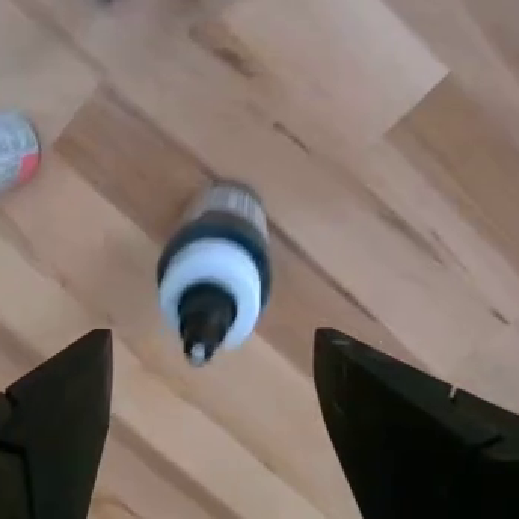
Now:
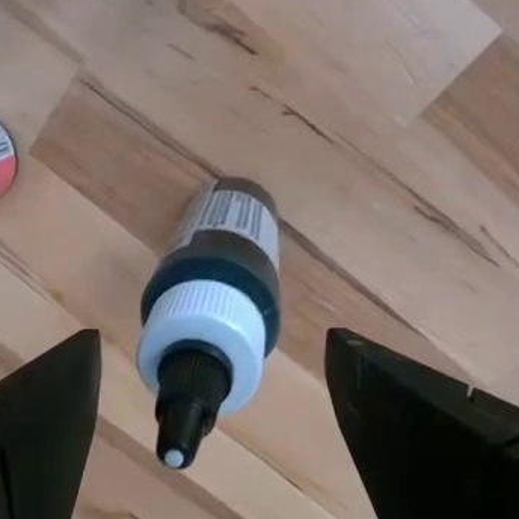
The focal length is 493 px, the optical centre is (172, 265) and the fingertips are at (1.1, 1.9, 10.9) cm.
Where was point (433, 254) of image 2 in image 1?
[394, 254]
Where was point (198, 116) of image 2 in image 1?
[200, 126]
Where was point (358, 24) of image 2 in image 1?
[336, 59]
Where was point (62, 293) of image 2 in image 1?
[69, 279]
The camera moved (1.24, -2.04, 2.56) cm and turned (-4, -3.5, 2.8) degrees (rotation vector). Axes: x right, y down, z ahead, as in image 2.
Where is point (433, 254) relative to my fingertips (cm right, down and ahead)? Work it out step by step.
In image 1: (394, 254)
Lens distortion: small
Corrected for the turn = (394, 254) rotated by (4, 3.5, -2.8) degrees = (431, 207)
Shift in y = 207 - 254 = -47 px
Pixels from centre = 207 - 265 = -58 px
Depth = (focal length * move down - pixels from centre * move ahead) / shift = (493 * (-2.04) - (-58) * 2.56) / (-47) = (-1005.72 - (-148.48)) / (-47) = -857.24 / (-47) = 18.2 cm
Right of the camera = (x - centre x) * depth / focal length = (433 - 172) * 18.2 / 493 = 9.6 cm
Down from the camera = (y - centre y) * depth / focal length = (254 - 265) * 18.2 / 493 = -0.4 cm
From the fingertips = (right, down, depth) - fingertips = (9.6, -0.4, 18.2) - (1.1, 1.9, 10.9) = (8.5, -2.3, 7.3) cm
Between the fingers? no
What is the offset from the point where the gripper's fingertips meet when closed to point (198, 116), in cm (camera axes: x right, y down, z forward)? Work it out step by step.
In image 1: (200, 126)
Lens distortion: small
Corrected for the turn = (200, 126) rotated by (4, 3.5, -2.8) degrees = (223, 85)
Shift in y = 85 - 116 = -31 px
Pixels from centre = 85 - 265 = -180 px
Depth = (focal length * move down - pixels from centre * move ahead) / shift = (493 * (-2.04) - (-180) * 2.56) / (-31) = (-1005.72 - (-460.8)) / (-31) = -544.92 / (-31) = 17.6 cm
Right of the camera = (x - centre x) * depth / focal length = (198 - 172) * 17.6 / 493 = 0.9 cm
Down from the camera = (y - centre y) * depth / focal length = (116 - 265) * 17.6 / 493 = -5.3 cm
From the fingertips = (right, down, depth) - fingertips = (0.9, -5.3, 17.6) - (1.1, 1.9, 10.9) = (-0.2, -7.2, 6.7) cm
Between the fingers? no
